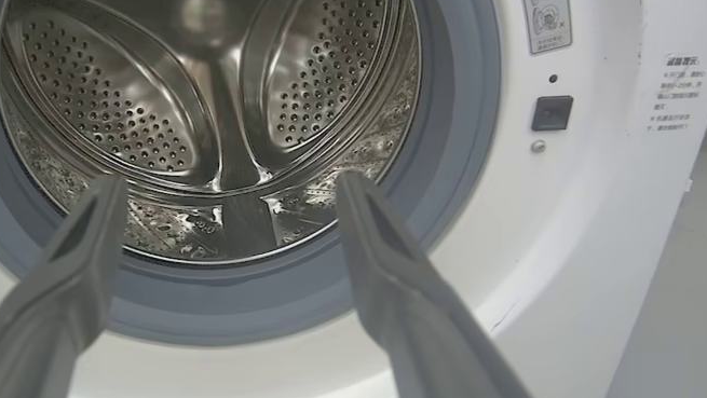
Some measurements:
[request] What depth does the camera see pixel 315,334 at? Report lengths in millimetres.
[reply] 412 mm
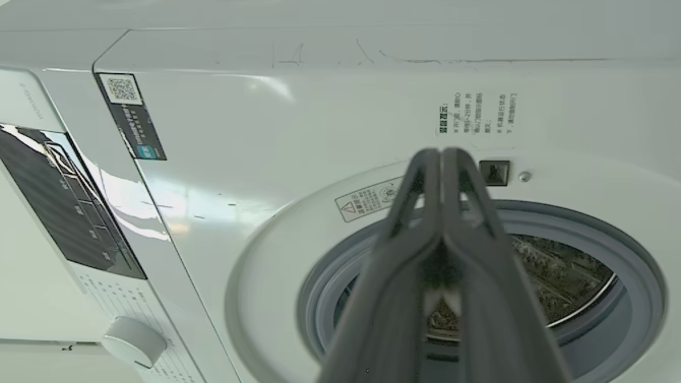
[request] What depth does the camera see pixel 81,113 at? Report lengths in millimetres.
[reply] 347 mm
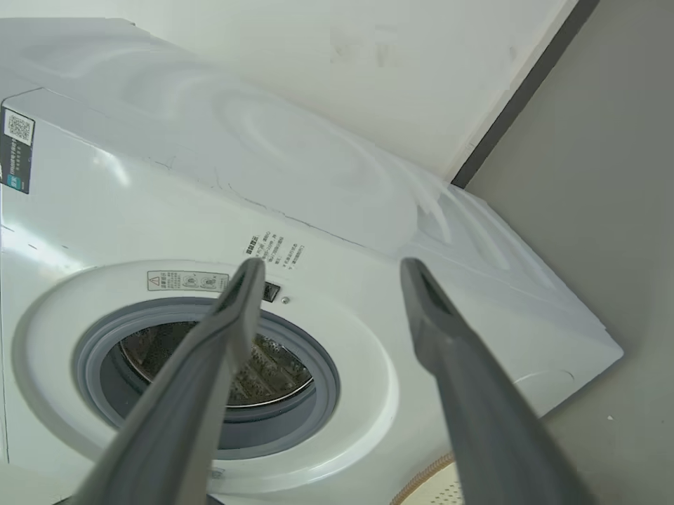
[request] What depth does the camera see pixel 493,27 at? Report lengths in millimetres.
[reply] 744 mm
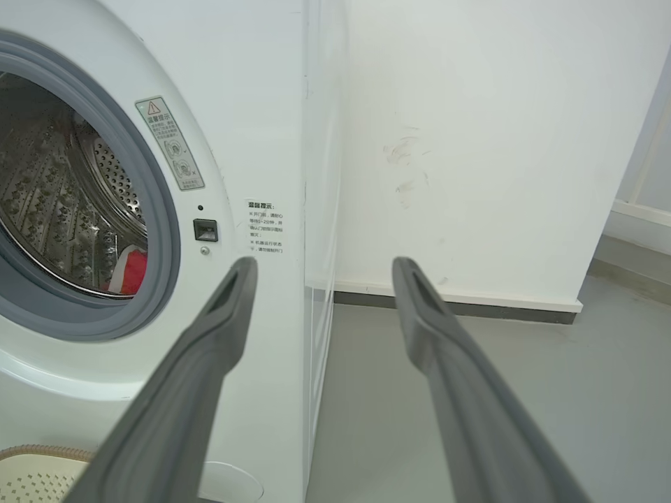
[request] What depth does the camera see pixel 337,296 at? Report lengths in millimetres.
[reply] 1043 mm
